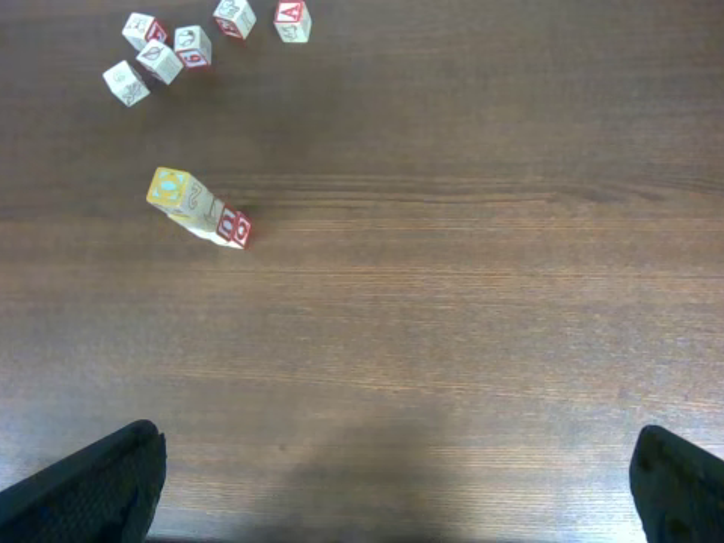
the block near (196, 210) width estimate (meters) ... 0.04
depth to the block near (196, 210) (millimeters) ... 413
